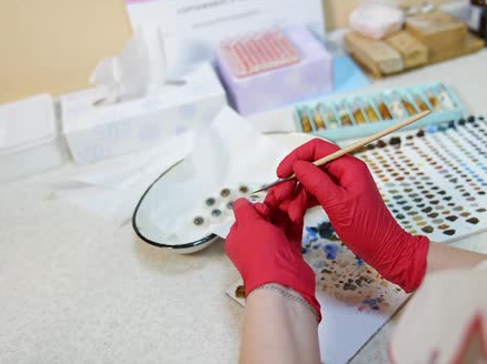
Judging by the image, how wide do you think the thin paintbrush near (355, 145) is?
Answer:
0.6 cm.
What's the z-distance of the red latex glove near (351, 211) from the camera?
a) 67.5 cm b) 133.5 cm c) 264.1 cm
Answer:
a
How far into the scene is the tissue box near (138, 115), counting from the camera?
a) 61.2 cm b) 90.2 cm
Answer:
b
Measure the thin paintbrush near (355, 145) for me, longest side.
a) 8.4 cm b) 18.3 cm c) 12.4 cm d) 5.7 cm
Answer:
b
